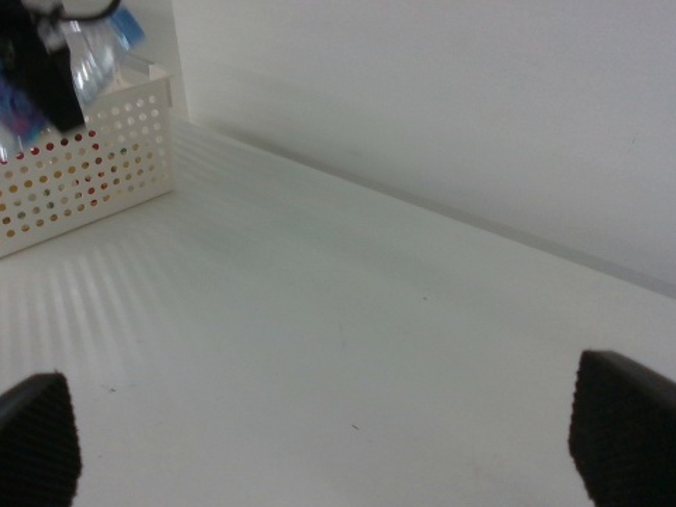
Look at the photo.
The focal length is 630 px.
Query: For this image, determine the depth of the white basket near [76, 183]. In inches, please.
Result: The camera is 27.0 inches from the white basket near [76, 183].
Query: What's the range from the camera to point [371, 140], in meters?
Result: Roughly 0.777 meters from the viewpoint.
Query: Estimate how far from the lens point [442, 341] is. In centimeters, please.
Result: I'd estimate 54.2 centimeters.
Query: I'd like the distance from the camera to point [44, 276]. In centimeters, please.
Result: The depth is 61.7 centimeters.
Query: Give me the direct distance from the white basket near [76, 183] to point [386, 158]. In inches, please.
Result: Roughly 14.2 inches.
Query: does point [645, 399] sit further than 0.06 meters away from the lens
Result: yes
